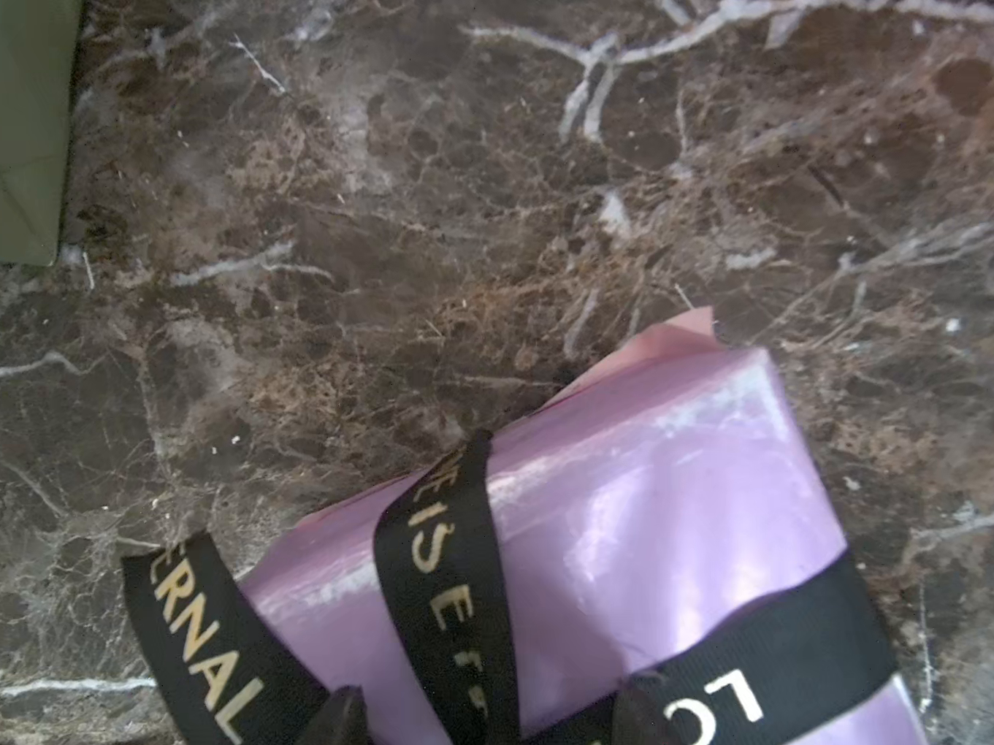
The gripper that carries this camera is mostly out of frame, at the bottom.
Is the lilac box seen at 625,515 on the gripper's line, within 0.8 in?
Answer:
Nope
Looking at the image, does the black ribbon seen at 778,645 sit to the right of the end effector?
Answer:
Yep
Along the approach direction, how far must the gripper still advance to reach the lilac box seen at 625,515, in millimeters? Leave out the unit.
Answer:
15
